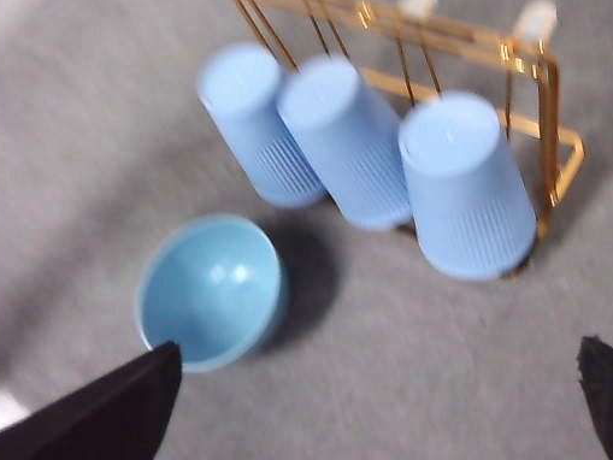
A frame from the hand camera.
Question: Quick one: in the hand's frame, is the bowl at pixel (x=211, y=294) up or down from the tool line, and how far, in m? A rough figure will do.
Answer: The TCP, moving up or down in the gripper frame to center on the bowl at pixel (x=211, y=294), needs to go 0.15 m down.

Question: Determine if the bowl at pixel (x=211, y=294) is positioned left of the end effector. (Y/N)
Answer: Y.

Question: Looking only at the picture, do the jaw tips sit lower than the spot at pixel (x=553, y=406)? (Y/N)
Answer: N.

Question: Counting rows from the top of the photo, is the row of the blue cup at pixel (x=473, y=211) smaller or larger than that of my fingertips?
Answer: The row number is smaller for the blue cup at pixel (x=473, y=211).

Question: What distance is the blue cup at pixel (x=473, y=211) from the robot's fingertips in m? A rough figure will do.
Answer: It's 0.20 m.

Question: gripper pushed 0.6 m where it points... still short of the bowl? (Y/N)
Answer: N.

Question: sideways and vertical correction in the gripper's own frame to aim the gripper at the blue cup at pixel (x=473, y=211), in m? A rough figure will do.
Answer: It's 0.05 m to the right and 0.03 m down in the gripper's frame.

